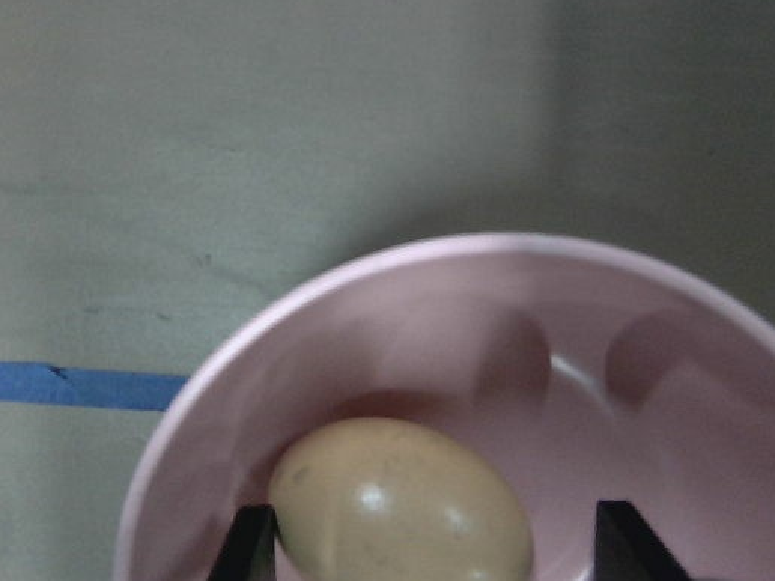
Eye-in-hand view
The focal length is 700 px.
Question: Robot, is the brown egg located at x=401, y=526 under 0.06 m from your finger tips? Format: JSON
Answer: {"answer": true}

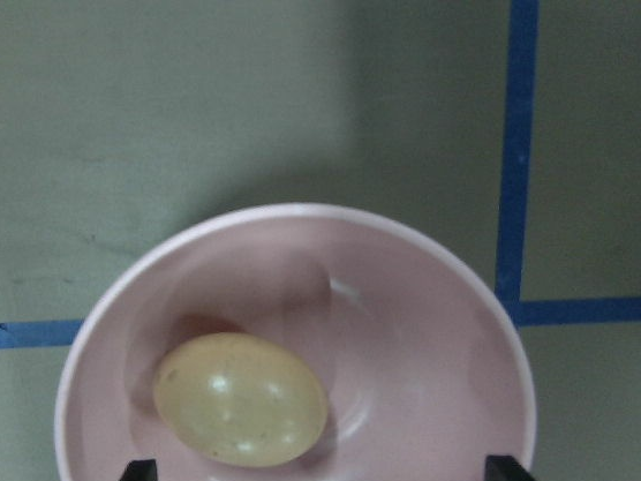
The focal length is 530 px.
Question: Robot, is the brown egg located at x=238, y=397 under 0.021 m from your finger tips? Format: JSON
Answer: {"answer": false}

